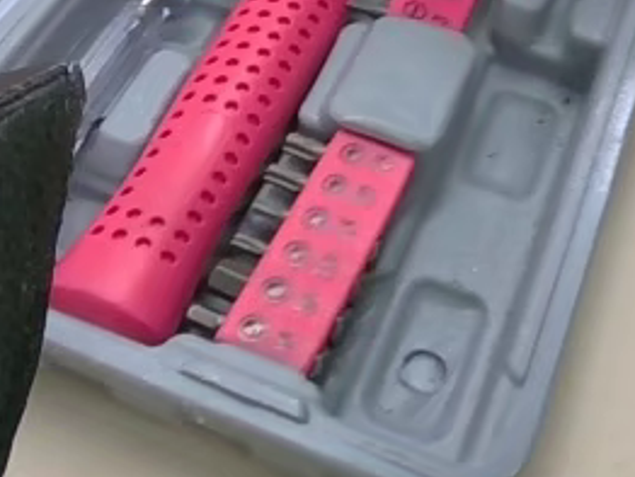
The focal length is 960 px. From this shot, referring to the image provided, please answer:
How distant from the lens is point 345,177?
6.84 inches

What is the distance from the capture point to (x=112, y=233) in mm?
164

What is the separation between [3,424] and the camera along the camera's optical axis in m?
0.081

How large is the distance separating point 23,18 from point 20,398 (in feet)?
0.433

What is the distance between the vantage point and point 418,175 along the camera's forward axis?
0.592 ft

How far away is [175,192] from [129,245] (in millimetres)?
13

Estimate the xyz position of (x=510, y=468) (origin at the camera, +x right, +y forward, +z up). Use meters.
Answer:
(0.029, 0.143, -0.034)

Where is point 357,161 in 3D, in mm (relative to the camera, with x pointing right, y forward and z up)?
(7, 176, 15)

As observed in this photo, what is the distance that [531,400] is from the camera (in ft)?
0.490

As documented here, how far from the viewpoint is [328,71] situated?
19.1 centimetres

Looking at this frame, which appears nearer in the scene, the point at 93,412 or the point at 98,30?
the point at 93,412

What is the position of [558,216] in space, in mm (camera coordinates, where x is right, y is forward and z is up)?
(43, 168, 4)

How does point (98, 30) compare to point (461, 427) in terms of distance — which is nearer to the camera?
point (461, 427)

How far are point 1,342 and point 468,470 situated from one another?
8.4cm

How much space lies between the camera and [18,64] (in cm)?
19.3

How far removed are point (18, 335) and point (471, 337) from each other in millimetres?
96

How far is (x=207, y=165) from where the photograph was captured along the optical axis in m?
0.172

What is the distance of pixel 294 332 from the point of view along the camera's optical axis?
156mm

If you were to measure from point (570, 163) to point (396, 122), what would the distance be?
0.034 m

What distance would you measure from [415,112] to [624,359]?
6.0cm
